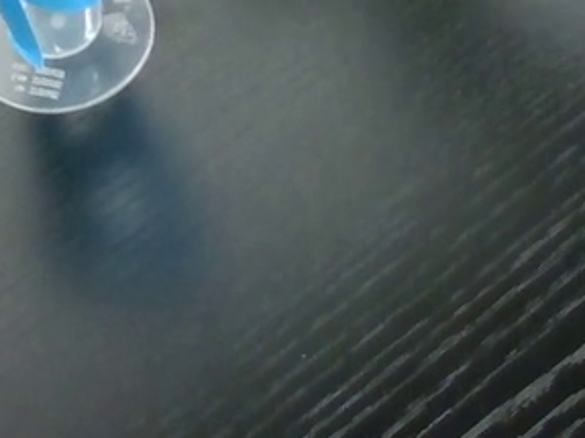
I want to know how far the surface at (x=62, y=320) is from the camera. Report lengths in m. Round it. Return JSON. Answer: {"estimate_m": 0.29}
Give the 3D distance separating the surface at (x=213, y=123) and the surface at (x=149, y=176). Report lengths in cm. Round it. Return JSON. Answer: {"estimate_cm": 2}
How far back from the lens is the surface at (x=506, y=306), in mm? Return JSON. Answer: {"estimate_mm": 291}
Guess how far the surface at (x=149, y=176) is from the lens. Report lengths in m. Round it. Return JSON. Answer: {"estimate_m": 0.31}
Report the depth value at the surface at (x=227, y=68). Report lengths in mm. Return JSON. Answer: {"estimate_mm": 323}
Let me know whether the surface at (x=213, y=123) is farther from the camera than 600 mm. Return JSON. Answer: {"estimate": false}
